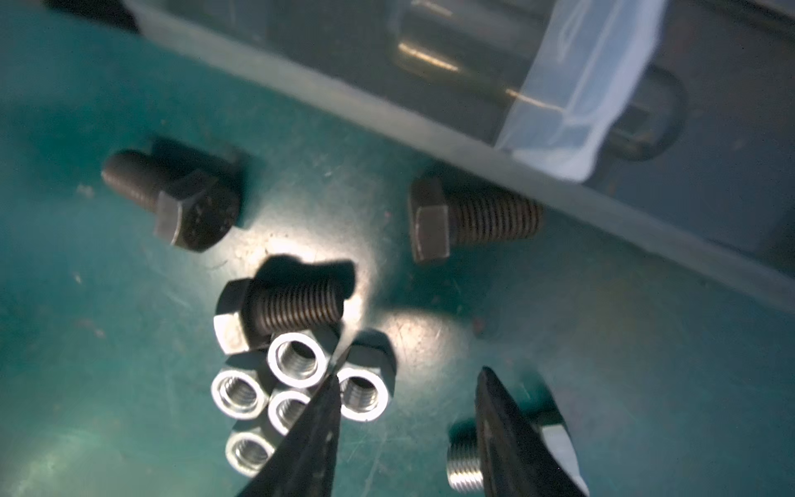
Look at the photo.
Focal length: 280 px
does the gripper's pointing line pass within 4 centimetres of the silver nut @ x=365, y=375

Yes.

The silver nut @ x=365, y=375: how far in front of the fingers, along the direction the hand points? Round it.

1 centimetre.

